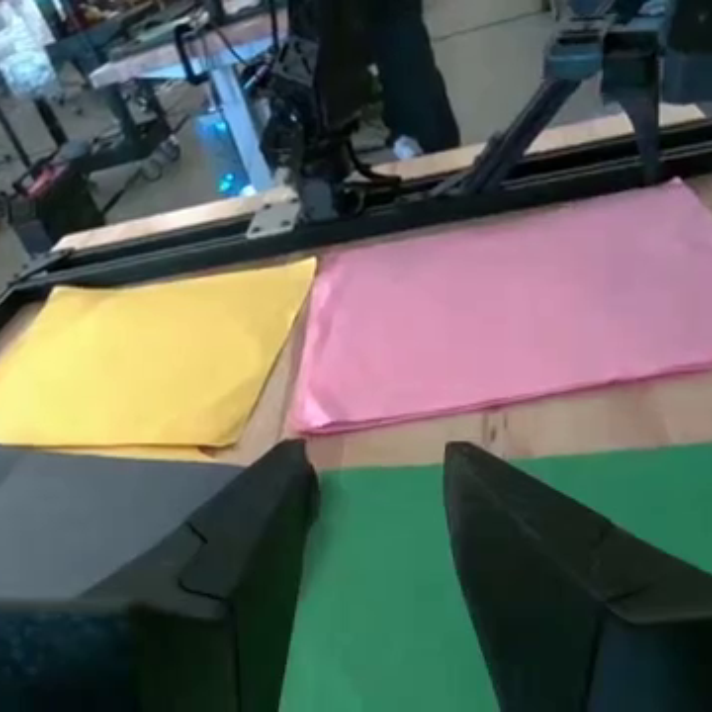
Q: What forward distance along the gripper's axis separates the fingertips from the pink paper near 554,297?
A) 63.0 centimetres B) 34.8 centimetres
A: B
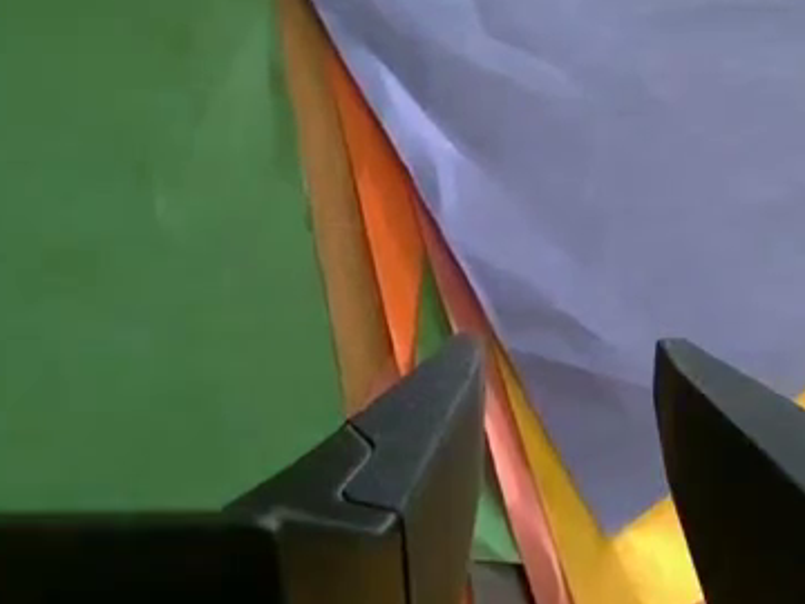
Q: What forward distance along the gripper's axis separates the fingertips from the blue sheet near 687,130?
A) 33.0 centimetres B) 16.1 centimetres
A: B
